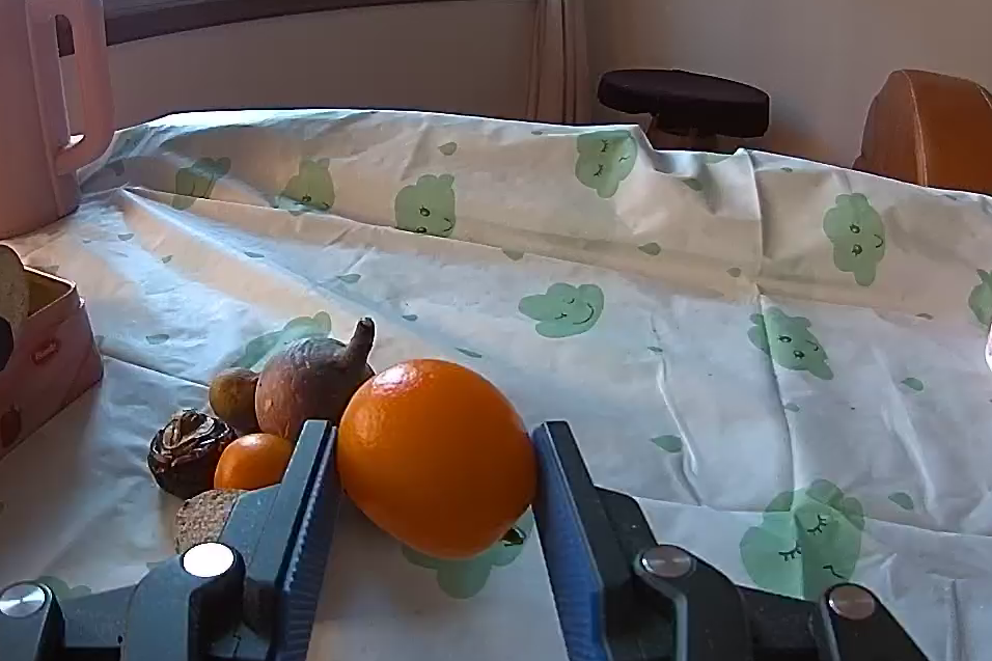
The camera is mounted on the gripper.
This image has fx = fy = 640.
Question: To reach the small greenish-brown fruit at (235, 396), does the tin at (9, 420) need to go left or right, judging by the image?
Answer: Right.

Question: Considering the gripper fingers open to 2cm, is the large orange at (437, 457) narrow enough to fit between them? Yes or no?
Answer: No.

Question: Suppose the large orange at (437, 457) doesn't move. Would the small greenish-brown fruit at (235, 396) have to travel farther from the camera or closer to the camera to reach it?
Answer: Closer.

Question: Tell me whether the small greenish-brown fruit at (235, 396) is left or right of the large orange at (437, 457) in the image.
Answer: Left.

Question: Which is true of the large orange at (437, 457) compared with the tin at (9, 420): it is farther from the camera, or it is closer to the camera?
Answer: Closer.

